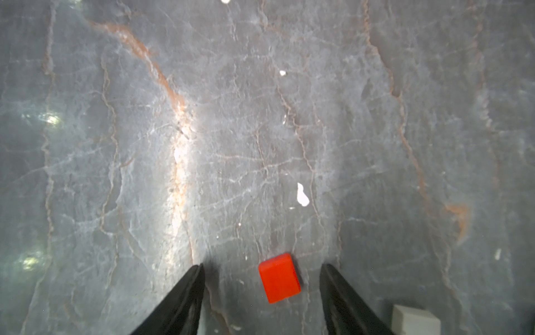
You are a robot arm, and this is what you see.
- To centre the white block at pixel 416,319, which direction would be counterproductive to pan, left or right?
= left
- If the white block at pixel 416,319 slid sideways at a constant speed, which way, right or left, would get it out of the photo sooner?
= right
